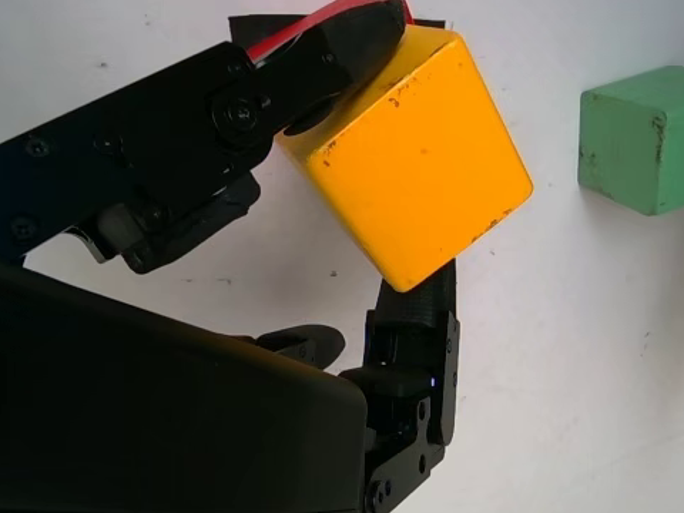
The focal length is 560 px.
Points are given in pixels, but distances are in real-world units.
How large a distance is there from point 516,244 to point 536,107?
68mm

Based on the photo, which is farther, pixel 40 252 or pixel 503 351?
pixel 503 351

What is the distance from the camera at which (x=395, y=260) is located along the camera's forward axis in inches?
5.28

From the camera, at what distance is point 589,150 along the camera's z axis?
261 millimetres

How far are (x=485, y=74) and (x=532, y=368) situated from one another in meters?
0.176

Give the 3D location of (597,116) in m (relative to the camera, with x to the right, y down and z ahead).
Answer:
(0.113, -0.062, 0.250)

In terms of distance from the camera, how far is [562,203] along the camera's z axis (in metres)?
0.281

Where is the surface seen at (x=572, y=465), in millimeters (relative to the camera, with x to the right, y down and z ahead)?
(156, 142, 387)

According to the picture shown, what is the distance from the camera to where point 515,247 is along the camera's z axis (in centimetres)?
28.3

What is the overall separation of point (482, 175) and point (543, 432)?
279 mm

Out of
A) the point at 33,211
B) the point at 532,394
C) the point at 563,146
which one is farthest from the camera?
the point at 532,394

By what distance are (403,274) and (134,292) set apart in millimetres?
135

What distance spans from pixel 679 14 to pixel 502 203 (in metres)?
0.188

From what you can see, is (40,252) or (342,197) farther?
(40,252)

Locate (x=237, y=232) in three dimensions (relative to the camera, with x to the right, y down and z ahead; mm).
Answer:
(-43, -10, 230)

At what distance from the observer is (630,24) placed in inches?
9.77

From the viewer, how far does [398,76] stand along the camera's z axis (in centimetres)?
11.5

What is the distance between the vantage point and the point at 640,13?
0.247 metres

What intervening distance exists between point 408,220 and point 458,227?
0.045ft

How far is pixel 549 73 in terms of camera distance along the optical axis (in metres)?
0.245

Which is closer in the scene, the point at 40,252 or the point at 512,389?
the point at 40,252

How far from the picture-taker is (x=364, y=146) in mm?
119

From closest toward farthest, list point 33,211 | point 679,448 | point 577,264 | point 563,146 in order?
1. point 33,211
2. point 563,146
3. point 577,264
4. point 679,448
